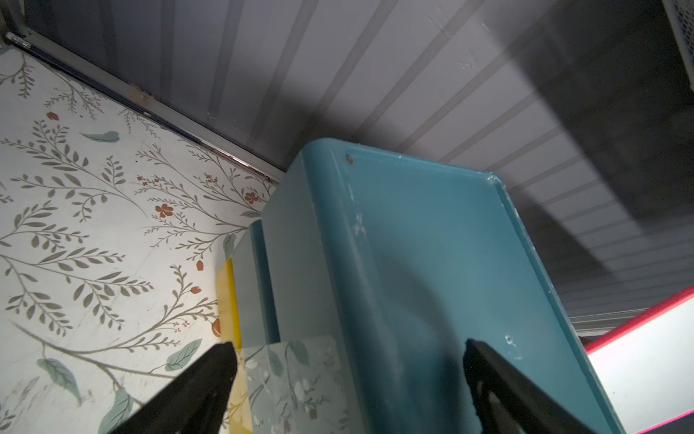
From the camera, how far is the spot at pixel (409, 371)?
The spot at pixel (409, 371) is at a depth of 0.079 m.
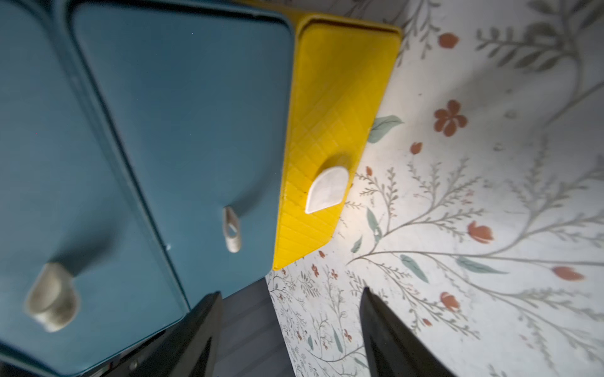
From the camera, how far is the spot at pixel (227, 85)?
The spot at pixel (227, 85) is at a depth of 0.086 m.
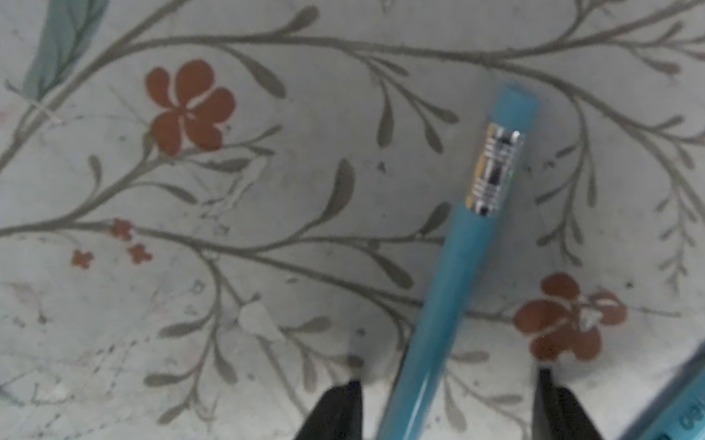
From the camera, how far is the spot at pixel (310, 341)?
The spot at pixel (310, 341) is at a depth of 0.111 m.
